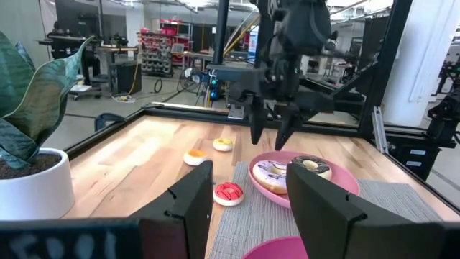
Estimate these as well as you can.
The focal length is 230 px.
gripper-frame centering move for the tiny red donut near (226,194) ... 2cm left, 17cm down.
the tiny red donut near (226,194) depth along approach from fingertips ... 22cm.
